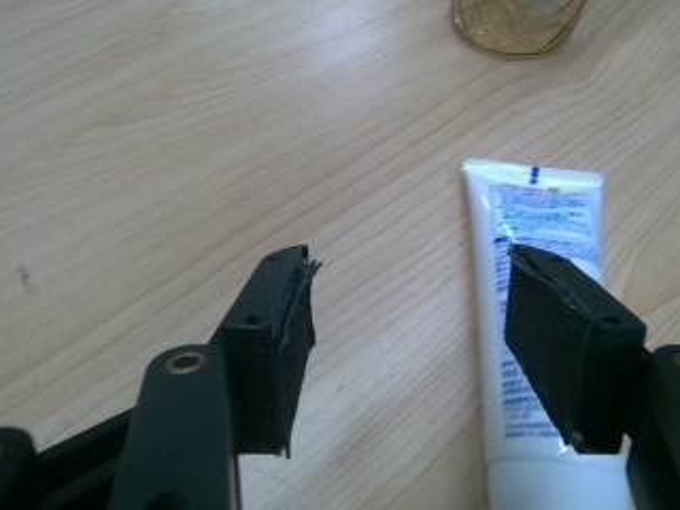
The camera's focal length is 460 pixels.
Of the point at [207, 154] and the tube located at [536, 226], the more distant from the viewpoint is the point at [207, 154].
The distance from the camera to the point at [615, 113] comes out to 22.6 cm.
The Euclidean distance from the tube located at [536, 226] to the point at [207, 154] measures 15.7 cm.
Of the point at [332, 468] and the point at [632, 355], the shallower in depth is the point at [632, 355].
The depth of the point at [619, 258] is 18.9 cm.
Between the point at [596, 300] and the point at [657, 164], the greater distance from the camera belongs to the point at [657, 164].
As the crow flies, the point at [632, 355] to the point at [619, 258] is 14.2 cm.
